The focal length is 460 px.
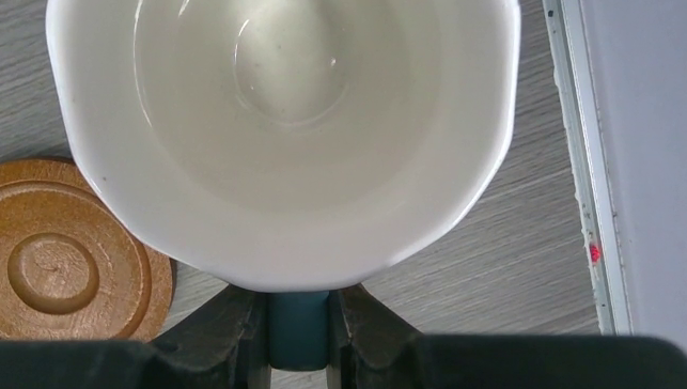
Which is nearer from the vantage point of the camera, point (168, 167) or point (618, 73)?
point (168, 167)

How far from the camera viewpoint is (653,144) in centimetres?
23.7

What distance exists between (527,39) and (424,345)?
0.21 m

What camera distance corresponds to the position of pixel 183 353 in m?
0.07

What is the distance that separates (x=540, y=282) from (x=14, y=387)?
256 millimetres

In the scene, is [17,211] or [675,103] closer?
[17,211]

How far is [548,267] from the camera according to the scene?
0.25 m

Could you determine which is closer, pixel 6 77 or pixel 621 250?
pixel 6 77

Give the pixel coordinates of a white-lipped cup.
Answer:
(283, 106)

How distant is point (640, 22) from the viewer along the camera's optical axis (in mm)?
222

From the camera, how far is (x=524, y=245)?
243 millimetres

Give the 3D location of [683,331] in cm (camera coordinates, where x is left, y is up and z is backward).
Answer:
(-19.1, -7.8, -27.1)

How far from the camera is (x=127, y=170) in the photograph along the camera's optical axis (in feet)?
0.30

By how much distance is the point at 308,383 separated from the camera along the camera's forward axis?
0.24 meters

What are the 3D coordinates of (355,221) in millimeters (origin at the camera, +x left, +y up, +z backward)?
(-2, -6, -97)

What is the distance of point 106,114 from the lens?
88 mm

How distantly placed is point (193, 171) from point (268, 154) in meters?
0.02
